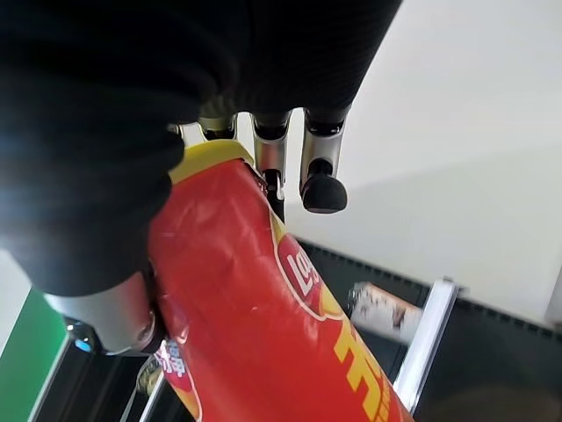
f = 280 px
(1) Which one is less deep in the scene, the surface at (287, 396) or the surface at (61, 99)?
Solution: surface at (61, 99)
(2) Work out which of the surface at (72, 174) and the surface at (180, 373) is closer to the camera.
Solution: surface at (72, 174)
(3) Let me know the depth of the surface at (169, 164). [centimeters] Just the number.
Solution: 6.0
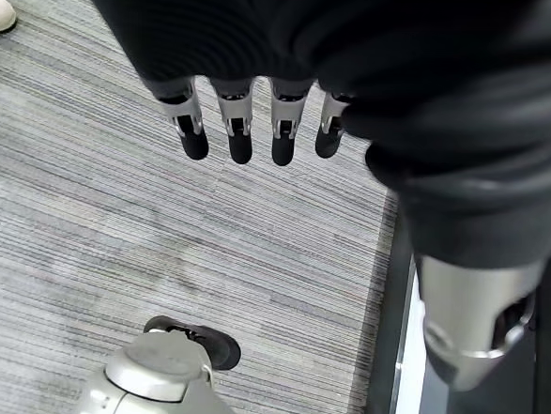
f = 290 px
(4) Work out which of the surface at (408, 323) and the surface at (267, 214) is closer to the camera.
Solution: surface at (408, 323)
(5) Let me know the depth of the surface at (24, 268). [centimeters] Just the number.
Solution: 51.9
